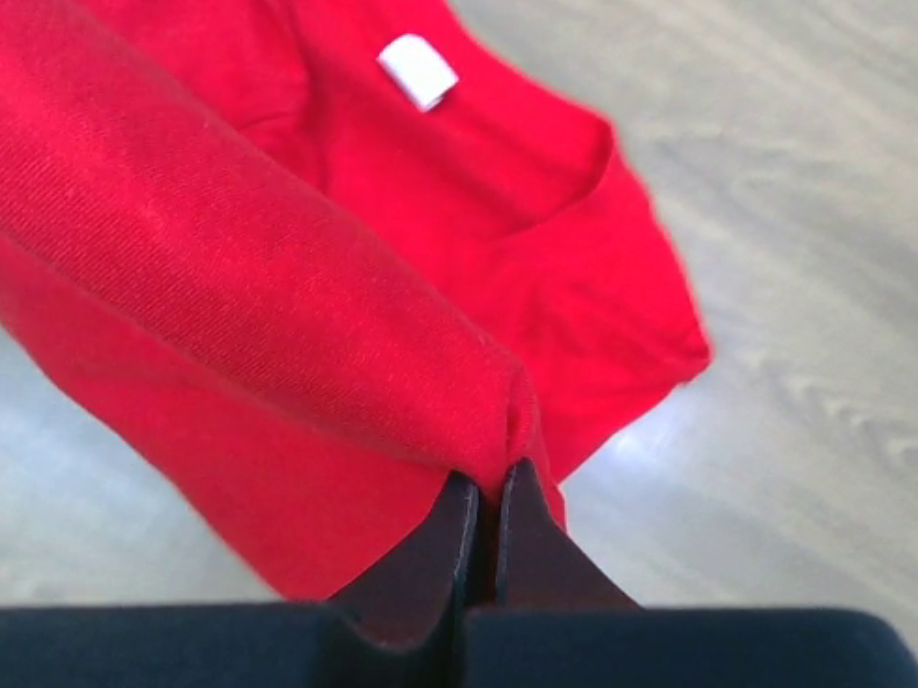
Let me know the length of the small white label at (412, 60). (in centimeters) Number only.
Answer: 2.6
how wide is the small white label at (412, 60), more than 0.81 centimeters?
Answer: yes
